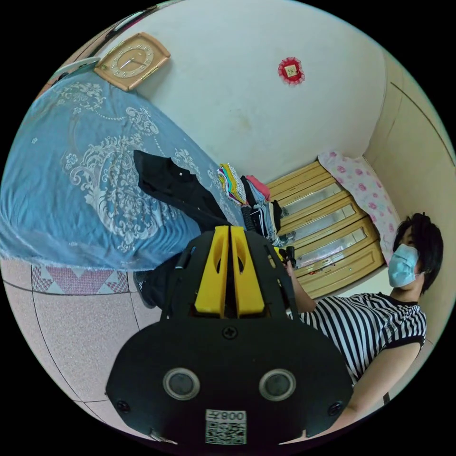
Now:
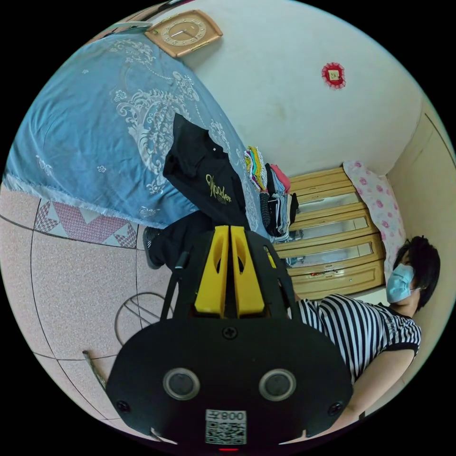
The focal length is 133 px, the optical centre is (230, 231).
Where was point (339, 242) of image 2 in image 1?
[332, 235]
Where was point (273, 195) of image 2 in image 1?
[255, 206]
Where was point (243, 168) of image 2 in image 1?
[219, 188]
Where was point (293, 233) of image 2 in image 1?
[284, 237]
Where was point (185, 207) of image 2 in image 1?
[163, 253]
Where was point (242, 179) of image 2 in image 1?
[218, 200]
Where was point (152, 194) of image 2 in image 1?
[126, 253]
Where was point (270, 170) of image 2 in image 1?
[246, 182]
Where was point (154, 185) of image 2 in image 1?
[124, 245]
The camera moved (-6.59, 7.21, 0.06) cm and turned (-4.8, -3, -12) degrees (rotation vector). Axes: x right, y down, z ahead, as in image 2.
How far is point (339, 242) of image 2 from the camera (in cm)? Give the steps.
In image 1: (332, 235)
Lens distortion: too large to triangulate
Depth by eye ≈ 132.1 cm
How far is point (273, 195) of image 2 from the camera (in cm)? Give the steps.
In image 1: (255, 206)
Lens distortion: small
Without the rotation = (255, 206) rotated by (4.8, 3, 12) degrees = (269, 201)
Disparity in y = 201 - 195 = 6 px, too small to triangulate
Depth by eye ≈ 132.6 cm
